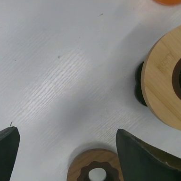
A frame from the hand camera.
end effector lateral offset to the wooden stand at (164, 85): right by 4.1 inches
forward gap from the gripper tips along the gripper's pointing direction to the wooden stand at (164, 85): 2.6 inches
